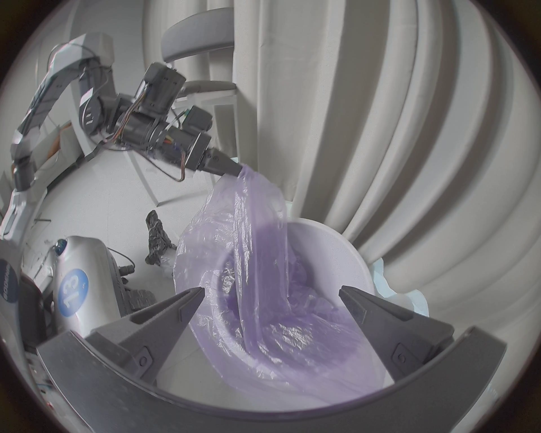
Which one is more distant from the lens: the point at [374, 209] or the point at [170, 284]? The point at [170, 284].
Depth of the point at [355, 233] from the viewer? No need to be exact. The point at [355, 233] sits about 34cm away.
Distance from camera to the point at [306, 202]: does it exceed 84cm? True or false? False
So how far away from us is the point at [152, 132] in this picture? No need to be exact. About 14cm.
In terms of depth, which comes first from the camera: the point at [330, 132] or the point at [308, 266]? The point at [330, 132] is closest.
